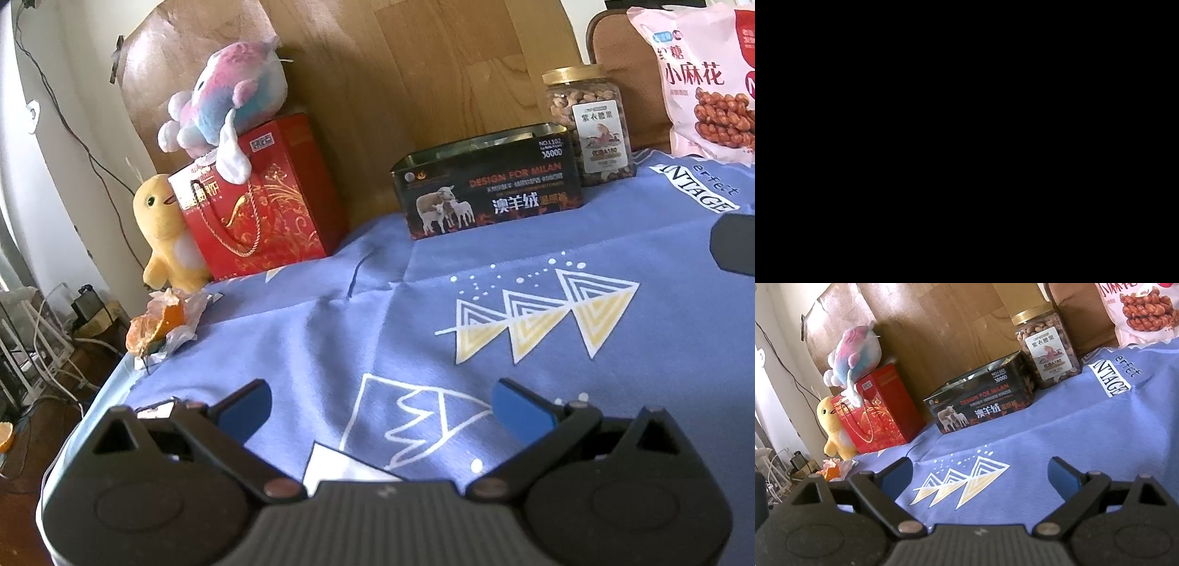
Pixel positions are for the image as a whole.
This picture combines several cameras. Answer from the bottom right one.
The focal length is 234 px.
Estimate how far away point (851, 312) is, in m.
0.576
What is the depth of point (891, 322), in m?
0.564
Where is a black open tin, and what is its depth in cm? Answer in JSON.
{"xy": [979, 401], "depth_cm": 41.8}
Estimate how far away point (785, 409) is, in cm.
64.7
